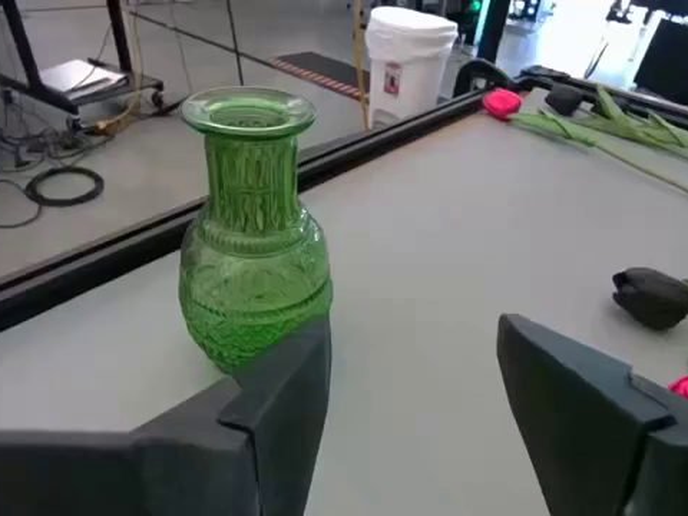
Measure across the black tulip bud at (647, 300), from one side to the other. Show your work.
True size ≈ 3.4 cm
Opposite edges: (639, 322), (659, 273)
Apparent size = √((659 − 639)² + (322 − 273)²) = 53 px
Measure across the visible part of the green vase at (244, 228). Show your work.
True size ≈ 5.6 cm
Opposite edges: (186, 234), (314, 221)
Apparent size = √((314 − 186)² + (234 − 221)²) = 129 px
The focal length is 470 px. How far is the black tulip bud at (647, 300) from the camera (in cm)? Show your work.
Distance from the camera = focal length × true size ÷ apparent size = 470 × 3.4 ÷ 53 = 30.2 cm
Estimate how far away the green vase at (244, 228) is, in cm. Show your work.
Distance from the camera = focal length × true size ÷ apparent size = 470 × 5.6 ÷ 129 = 20.4 cm
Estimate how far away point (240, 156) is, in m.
0.166
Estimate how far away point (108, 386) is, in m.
0.228
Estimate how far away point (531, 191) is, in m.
0.442
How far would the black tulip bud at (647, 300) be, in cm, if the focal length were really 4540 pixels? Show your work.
Distance from the camera = focal length × true size ÷ apparent size = 4540 × 3.4 ÷ 53 = 291.2 cm
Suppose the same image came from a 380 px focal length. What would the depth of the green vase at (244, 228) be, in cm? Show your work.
Distance from the camera = focal length × true size ÷ apparent size = 380 × 5.6 ÷ 129 = 16.5 cm
